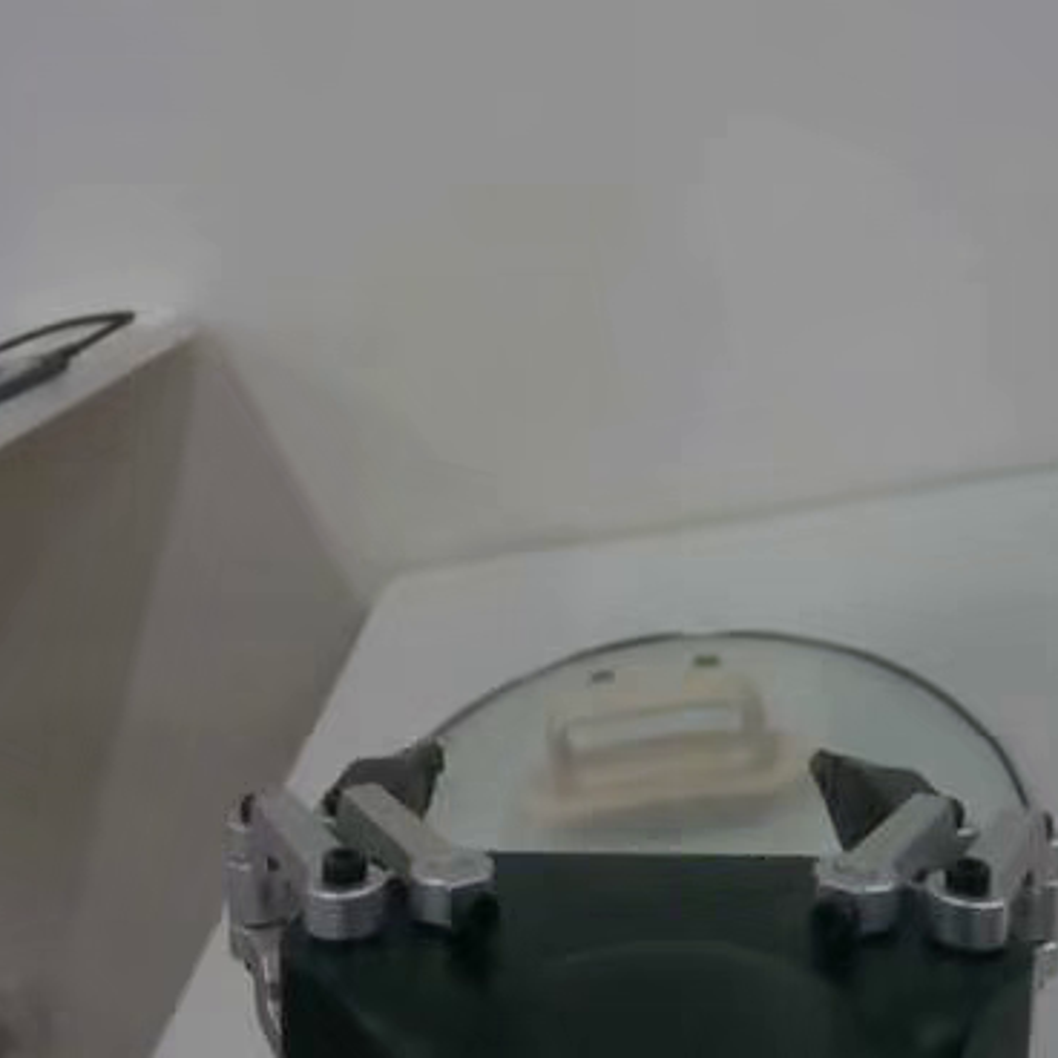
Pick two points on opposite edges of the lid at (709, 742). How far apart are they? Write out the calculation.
Physical size ≈ 25.6 cm
Opposite edges: (439, 738), (1003, 748)
Apparent size = √((1003 - 439)² + (748 - 738)²) = 564 px
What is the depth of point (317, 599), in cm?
67.0
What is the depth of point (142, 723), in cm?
71.5
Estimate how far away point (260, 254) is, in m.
0.570
